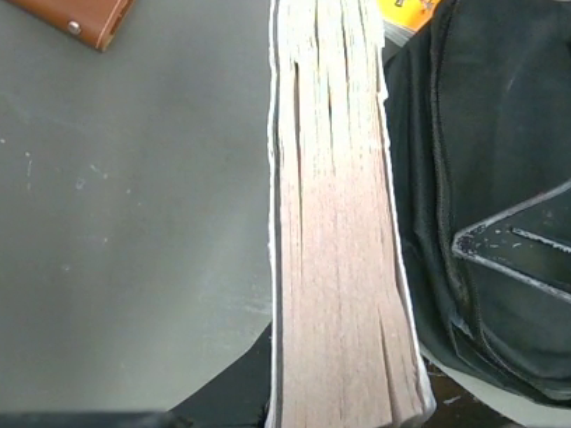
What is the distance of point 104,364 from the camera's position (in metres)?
0.29

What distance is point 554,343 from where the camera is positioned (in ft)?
1.12

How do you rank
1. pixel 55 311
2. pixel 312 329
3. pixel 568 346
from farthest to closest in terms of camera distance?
pixel 568 346
pixel 55 311
pixel 312 329

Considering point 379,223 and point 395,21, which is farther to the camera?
point 395,21

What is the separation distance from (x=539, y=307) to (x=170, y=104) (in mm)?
266

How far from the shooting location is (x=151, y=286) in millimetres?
301

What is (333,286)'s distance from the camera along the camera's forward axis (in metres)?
0.08

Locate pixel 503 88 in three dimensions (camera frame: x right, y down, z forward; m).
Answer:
(0.144, -0.083, 0.356)

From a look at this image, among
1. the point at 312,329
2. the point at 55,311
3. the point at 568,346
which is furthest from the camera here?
the point at 568,346

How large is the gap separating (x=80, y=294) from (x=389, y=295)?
24.2 centimetres

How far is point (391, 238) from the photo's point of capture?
84 millimetres

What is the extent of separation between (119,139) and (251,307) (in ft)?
0.39

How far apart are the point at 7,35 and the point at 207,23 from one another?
10.5 centimetres

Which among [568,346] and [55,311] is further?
[568,346]

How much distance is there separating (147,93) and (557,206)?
22.8cm

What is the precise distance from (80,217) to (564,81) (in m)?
0.34

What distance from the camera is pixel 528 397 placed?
13.64 inches

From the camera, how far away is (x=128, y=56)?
1.032 ft

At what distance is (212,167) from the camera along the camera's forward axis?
32.3 cm

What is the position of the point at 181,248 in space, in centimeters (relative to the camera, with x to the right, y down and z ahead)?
(-5.7, 1.9, 31.0)

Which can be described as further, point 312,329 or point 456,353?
point 456,353

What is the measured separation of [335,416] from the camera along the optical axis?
0.07 metres

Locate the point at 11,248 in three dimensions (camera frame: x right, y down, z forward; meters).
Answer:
(-0.134, 0.017, 0.279)
